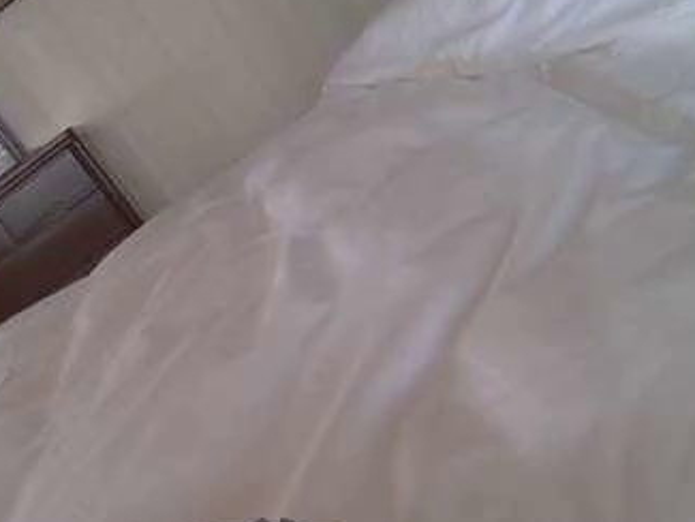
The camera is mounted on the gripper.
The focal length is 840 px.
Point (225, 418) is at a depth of 47.0 cm.
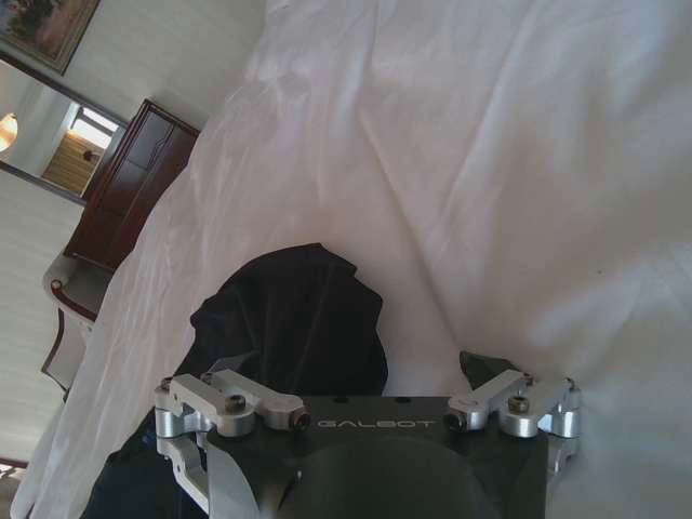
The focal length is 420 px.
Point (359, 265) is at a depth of 27.3 cm.
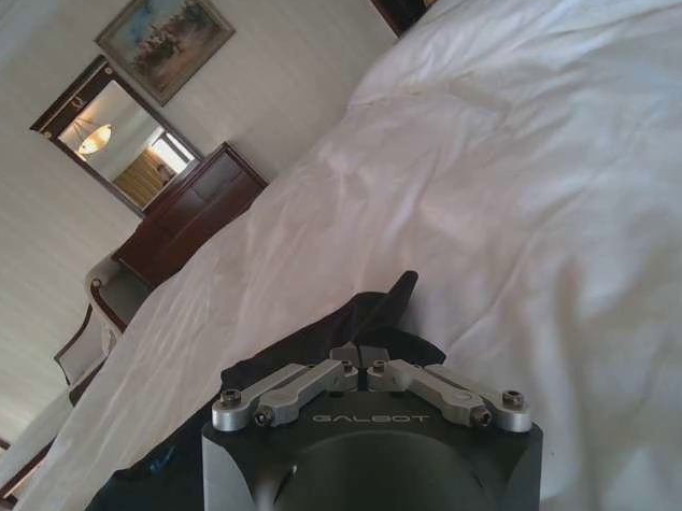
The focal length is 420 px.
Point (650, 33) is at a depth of 38.4 cm.
